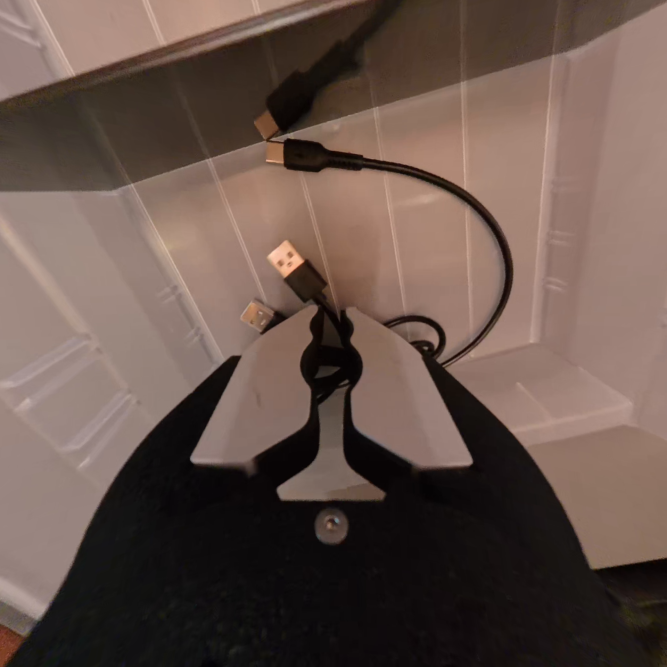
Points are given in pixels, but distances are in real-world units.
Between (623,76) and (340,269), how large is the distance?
0.12m

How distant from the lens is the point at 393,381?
8.4 centimetres

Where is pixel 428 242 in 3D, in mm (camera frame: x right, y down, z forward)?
(46, -44, 134)

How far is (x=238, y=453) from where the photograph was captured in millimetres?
65

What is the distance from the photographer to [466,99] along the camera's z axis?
0.11 m

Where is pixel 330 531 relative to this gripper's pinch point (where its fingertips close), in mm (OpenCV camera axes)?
(0, 48, -90)

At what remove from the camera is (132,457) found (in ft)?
0.21

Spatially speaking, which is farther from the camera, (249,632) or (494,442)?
(494,442)

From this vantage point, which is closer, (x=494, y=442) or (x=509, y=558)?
(x=509, y=558)

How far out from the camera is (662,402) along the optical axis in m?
0.11

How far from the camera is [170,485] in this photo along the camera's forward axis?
0.192 ft

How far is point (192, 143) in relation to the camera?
0.09 meters

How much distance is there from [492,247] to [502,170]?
0.03m

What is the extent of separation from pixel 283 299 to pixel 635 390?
0.16m

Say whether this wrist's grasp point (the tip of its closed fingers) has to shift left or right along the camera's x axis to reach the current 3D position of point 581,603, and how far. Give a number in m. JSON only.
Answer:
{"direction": "right", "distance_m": 0.039}

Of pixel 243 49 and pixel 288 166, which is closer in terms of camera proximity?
pixel 243 49

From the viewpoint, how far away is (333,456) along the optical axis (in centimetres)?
14.4

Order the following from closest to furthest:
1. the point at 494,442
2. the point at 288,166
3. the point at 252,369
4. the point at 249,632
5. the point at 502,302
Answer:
the point at 249,632 → the point at 494,442 → the point at 252,369 → the point at 288,166 → the point at 502,302

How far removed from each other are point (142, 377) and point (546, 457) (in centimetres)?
26.8

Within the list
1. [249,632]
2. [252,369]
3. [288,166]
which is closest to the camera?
[249,632]

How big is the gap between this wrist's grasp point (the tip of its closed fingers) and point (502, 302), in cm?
8.9

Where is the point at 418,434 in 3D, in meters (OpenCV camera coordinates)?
(0.021, 0.025, 0.069)

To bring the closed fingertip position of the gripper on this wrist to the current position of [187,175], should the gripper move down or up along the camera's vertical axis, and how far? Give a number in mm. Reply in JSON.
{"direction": "up", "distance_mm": 55}

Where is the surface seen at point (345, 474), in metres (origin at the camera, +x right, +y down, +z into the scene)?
(0.006, 0.069, 0.137)

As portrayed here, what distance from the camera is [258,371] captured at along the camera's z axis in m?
0.09

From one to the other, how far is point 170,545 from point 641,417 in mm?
175

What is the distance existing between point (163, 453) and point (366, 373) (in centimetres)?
5.7
